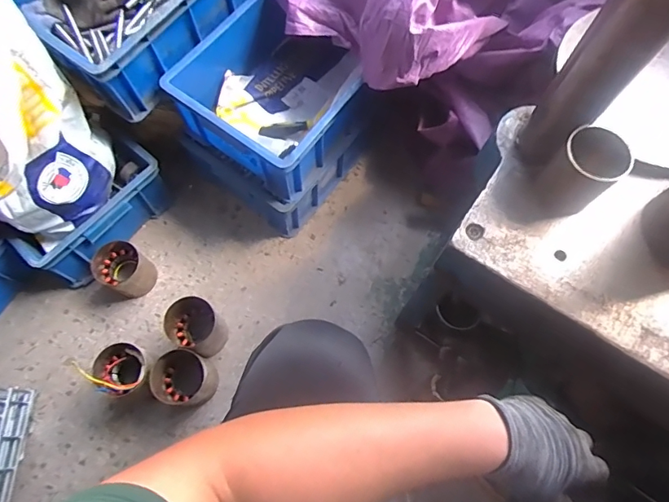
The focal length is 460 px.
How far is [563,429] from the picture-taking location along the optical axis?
43.7cm

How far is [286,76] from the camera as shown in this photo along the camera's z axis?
3.187 feet

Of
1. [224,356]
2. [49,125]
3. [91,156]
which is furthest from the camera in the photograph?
[224,356]

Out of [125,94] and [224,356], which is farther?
[224,356]

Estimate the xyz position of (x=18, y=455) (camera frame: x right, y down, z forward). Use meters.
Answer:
(-0.508, 0.329, 0.737)

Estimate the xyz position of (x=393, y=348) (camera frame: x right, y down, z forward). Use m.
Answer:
(0.117, 0.194, 0.915)

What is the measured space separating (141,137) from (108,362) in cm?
44.8

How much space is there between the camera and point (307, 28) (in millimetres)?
823

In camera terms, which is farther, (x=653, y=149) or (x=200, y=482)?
(x=653, y=149)

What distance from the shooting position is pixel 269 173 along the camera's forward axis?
831 millimetres

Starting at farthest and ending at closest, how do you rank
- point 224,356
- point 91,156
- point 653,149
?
point 224,356 → point 91,156 → point 653,149

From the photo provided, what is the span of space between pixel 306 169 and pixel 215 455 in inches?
22.46

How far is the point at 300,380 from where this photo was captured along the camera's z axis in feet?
1.601

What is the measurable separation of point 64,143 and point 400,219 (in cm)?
67.6

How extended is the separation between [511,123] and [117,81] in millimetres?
622

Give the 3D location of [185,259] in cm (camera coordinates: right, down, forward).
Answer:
(-33.1, 1.9, 101.8)

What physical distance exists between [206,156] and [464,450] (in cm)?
80.9

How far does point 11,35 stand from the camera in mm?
643

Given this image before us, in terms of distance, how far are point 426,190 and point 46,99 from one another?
2.444 ft

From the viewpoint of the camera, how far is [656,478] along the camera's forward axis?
80.4cm

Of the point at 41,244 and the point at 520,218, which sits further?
the point at 41,244

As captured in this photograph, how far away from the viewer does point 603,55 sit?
16.81 inches

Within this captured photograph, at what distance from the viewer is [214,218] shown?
1027 mm
